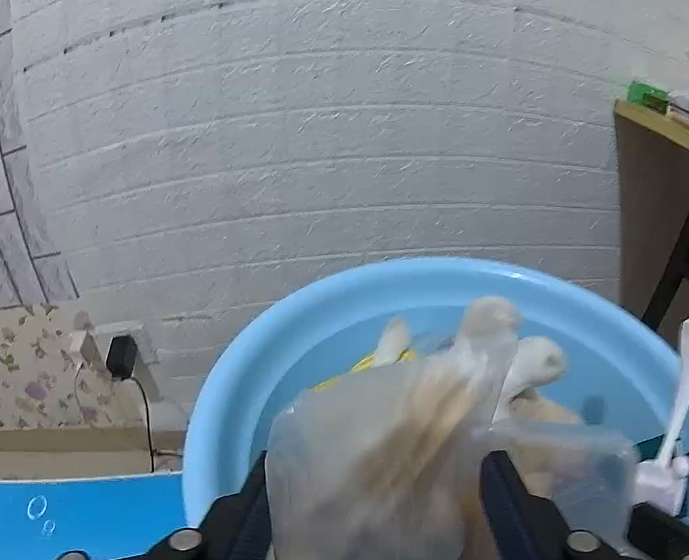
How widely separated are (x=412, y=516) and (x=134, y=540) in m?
0.20

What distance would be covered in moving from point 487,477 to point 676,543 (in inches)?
2.90

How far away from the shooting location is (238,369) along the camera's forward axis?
0.18 meters

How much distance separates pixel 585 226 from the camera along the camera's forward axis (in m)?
0.63

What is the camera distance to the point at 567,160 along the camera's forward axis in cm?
56.3

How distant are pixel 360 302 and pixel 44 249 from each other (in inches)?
23.81

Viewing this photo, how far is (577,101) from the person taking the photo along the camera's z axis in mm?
508

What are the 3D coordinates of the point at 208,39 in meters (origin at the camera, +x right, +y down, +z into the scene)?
(-0.174, -0.309, 0.437)

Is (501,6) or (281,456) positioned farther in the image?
(501,6)

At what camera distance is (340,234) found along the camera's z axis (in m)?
0.61

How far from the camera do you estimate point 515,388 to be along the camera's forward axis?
6.69 inches

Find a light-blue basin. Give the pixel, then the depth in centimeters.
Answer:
(634,372), 19.2 centimeters

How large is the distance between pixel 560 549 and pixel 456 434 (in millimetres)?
48

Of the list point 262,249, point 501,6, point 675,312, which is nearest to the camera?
point 501,6

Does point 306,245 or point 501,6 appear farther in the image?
point 306,245

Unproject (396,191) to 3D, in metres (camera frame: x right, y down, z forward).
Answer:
(0.073, -0.128, 0.583)

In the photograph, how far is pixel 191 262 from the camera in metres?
0.61

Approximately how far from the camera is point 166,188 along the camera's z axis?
21.31 inches
